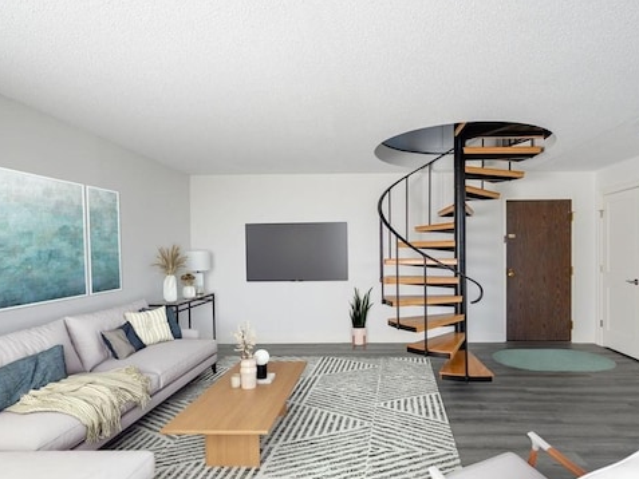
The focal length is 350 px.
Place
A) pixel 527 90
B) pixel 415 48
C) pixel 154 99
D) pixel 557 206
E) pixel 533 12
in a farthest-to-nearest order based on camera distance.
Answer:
pixel 557 206 > pixel 154 99 > pixel 527 90 > pixel 415 48 > pixel 533 12

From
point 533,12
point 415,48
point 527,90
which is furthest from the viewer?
point 527,90

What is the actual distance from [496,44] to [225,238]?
4.40 metres

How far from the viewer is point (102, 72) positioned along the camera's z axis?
2338 mm

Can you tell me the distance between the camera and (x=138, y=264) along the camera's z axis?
428 centimetres

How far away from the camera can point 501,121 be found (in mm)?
2820

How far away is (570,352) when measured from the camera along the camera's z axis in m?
4.16

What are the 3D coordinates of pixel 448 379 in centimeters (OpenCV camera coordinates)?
(127, 137, 327)

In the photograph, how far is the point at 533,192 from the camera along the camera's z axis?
4752 mm

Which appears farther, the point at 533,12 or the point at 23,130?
the point at 23,130

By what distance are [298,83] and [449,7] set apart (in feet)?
3.55

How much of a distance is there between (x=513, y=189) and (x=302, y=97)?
3.68 m

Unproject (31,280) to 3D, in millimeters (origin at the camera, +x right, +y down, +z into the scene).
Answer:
(-2211, 327, 2997)

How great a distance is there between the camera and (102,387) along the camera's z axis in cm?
241

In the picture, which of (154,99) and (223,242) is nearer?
(154,99)

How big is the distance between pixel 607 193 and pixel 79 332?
606 centimetres

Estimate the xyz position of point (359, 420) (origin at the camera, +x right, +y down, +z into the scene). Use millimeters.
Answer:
(328, 1431, 2692)

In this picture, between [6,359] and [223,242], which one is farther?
[223,242]

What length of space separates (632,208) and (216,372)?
5286 millimetres

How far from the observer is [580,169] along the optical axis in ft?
14.7

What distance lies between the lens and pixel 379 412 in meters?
2.81

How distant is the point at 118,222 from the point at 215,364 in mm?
1824

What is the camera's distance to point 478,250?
192 inches
